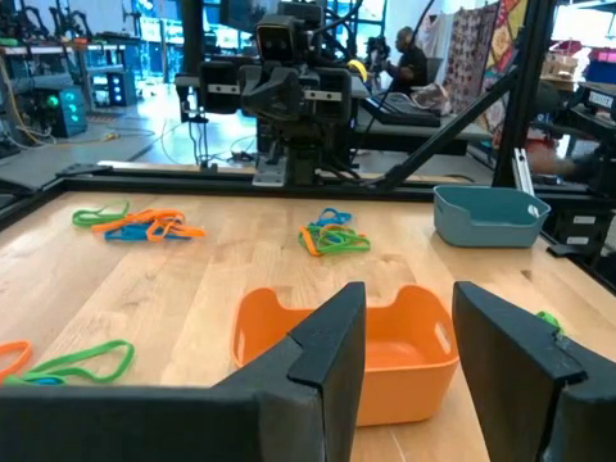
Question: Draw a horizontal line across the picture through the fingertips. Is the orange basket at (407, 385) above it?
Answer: no

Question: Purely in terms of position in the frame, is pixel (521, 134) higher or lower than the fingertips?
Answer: higher

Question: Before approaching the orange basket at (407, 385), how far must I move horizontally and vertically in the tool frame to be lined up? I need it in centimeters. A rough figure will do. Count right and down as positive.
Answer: [1, 12]

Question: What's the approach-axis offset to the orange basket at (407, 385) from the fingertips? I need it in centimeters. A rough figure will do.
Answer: 12

